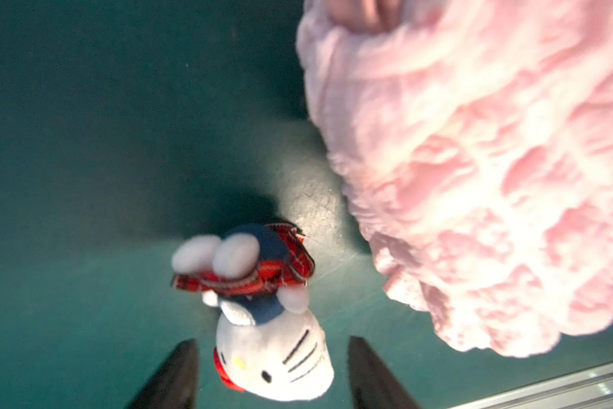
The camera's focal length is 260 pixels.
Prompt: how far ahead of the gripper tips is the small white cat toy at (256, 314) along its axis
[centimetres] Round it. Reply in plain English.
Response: Depth-wise, along the approach, the small white cat toy at (256, 314) lies in front of the fingers by 1 centimetre.

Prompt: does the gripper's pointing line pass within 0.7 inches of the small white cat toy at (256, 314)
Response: Yes.

